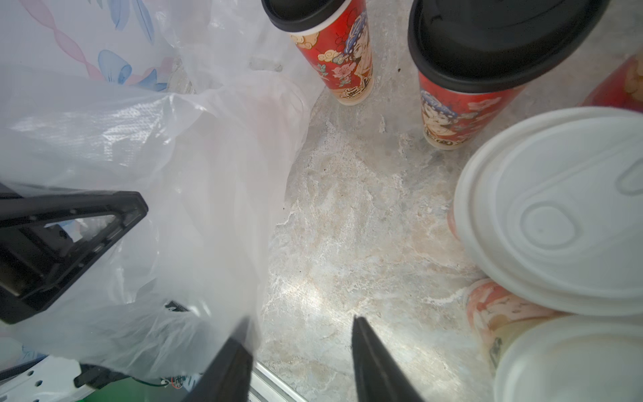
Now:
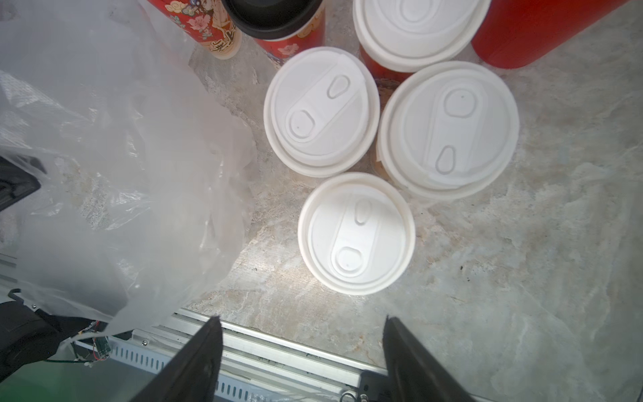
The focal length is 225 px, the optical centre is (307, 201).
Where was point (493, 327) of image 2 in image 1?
out of view
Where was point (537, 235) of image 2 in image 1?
out of view
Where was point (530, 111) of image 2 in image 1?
out of view
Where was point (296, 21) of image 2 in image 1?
[536, 68]
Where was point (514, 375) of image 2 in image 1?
out of view
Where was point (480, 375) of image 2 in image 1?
out of view
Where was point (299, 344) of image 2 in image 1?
out of view
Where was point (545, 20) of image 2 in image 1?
out of view
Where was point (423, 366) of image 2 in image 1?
on the gripper
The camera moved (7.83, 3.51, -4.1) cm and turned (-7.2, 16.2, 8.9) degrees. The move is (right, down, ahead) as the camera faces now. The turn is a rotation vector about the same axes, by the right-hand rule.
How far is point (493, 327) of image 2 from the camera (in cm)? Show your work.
Match in image 1: out of view, so can't triangulate
Depth by eye ≈ 32.2 cm
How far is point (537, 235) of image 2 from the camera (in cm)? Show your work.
Match in image 1: out of view, so can't triangulate
Depth by eye ≈ 30.6 cm
